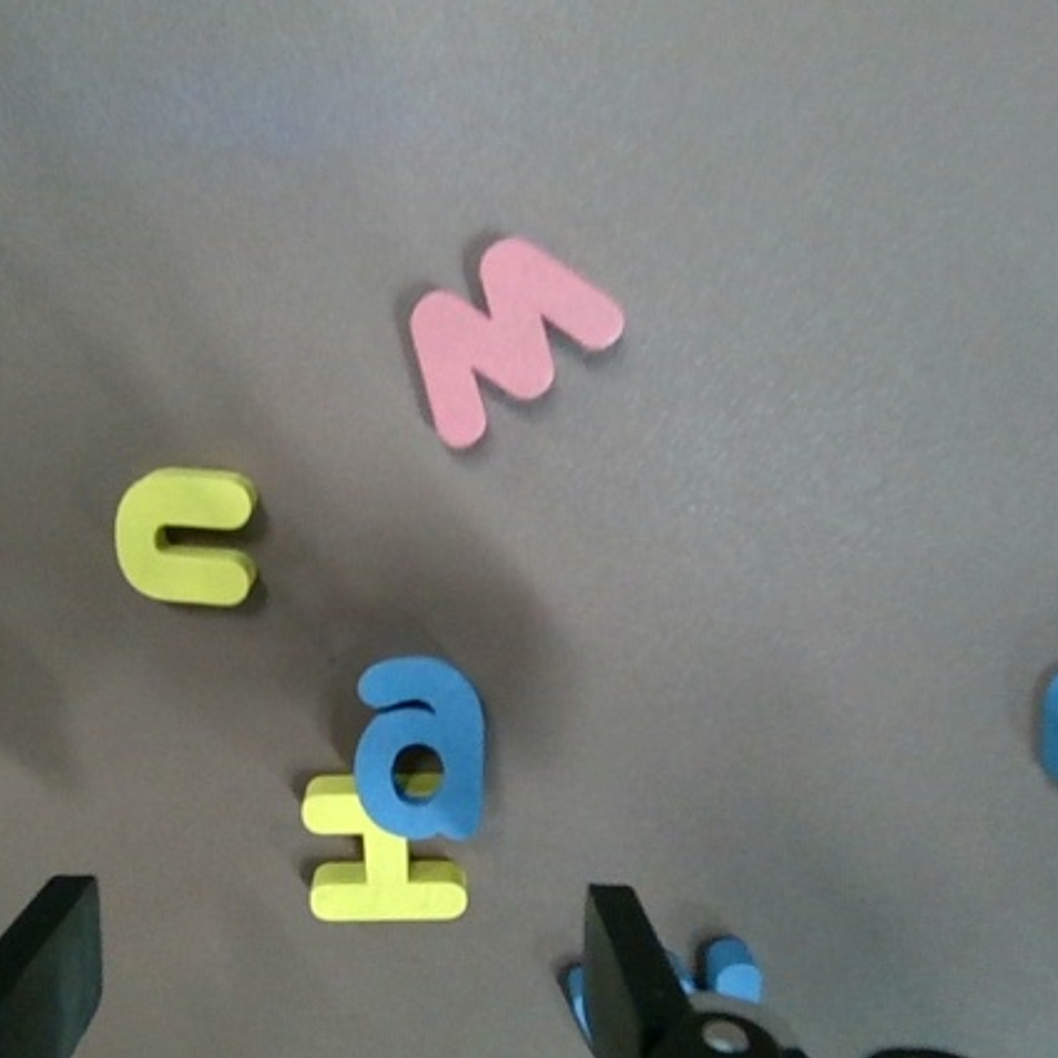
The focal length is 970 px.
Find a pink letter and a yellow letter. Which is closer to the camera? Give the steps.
Pink letter: pixel (506, 334), depth ≈ 15.9 cm
Yellow letter: pixel (382, 857), depth ≈ 19.0 cm
Compare the depths: 15.9 < 19.0
Closer: pink letter
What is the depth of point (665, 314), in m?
0.164
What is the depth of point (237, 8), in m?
0.152
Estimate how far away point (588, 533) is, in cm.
17.6
